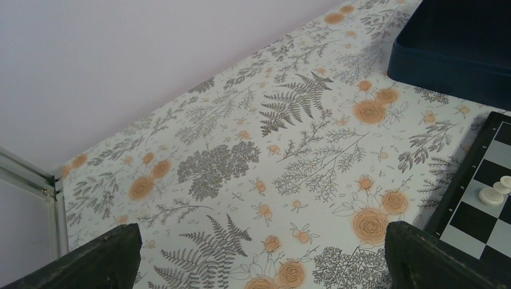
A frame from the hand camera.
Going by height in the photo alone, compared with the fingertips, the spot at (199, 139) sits higher.
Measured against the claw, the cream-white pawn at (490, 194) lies right.
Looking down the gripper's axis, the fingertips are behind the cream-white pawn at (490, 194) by 149mm.
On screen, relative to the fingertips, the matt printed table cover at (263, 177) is higher.
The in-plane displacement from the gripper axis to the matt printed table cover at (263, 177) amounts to 5mm to the right and 124mm down.
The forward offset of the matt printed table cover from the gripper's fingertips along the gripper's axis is 237mm.
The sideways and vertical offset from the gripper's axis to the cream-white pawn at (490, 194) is 236mm to the right and 87mm down.
